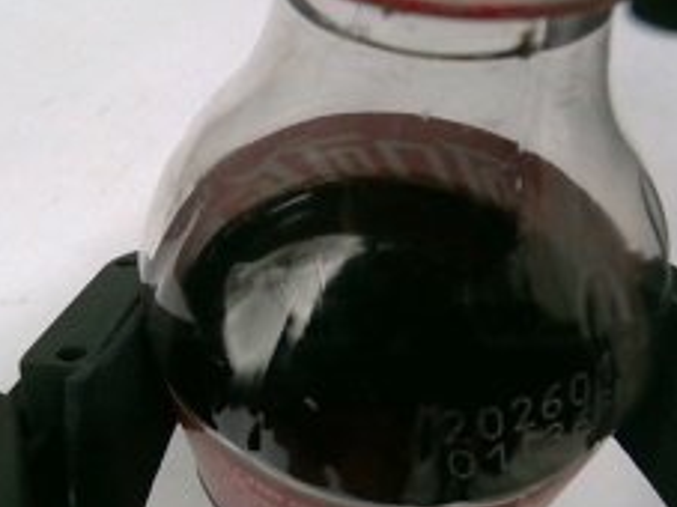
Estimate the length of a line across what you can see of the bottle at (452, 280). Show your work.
True size: about 6.5 cm
Endpoints: (144, 280), (666, 280)
Size in pixels = 666 - 144 = 522 px
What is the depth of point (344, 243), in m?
0.065
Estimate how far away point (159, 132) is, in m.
0.277
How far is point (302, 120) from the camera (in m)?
0.064
